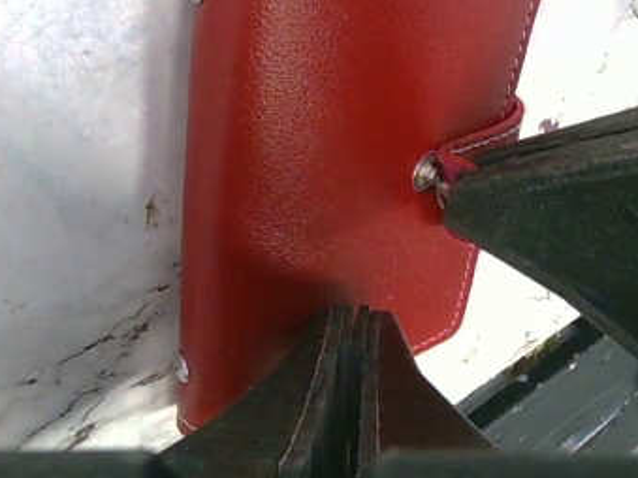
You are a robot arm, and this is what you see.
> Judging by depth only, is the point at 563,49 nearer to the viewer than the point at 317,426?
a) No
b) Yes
a
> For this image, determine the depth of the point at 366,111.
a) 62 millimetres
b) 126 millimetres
b
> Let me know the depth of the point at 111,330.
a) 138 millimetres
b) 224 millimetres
a
